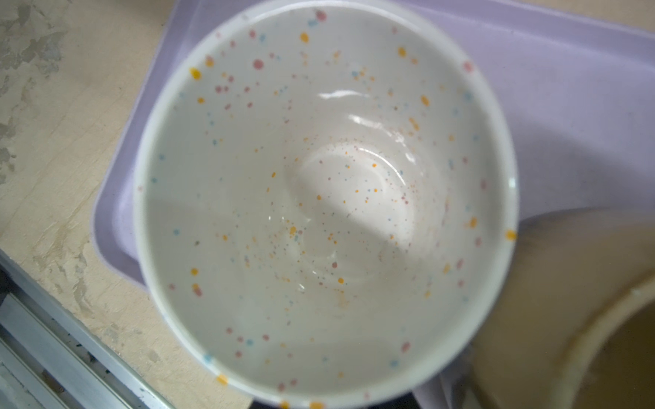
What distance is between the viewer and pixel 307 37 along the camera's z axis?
0.07 metres

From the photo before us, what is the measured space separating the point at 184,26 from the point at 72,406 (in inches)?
10.32

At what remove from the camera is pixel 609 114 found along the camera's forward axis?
12.7 centimetres

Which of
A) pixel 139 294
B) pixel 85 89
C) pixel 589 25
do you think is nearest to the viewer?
pixel 589 25

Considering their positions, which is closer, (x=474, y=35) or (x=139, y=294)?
(x=474, y=35)

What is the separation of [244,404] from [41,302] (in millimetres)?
172

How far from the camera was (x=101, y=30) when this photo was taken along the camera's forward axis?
0.20 metres

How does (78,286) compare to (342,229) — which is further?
(78,286)

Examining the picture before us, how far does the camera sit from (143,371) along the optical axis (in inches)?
6.65

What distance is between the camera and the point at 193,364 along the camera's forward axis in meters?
0.16

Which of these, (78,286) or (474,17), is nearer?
(474,17)

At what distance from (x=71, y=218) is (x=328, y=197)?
201 mm

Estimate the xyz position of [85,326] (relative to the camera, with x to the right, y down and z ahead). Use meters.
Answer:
(-0.172, 0.082, 0.182)

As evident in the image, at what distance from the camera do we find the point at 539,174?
5.15 inches

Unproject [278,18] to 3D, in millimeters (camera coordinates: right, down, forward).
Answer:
(-13, -45, 65)

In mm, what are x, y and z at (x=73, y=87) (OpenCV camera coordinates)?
(-200, -86, 202)

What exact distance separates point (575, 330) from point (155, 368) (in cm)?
21.7

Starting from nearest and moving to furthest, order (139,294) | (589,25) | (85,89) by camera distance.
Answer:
1. (589,25)
2. (139,294)
3. (85,89)

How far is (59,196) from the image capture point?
7.69 inches

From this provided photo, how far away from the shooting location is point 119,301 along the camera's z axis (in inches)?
6.98

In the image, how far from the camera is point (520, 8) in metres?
0.13

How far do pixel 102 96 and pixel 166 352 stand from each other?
7.23 inches
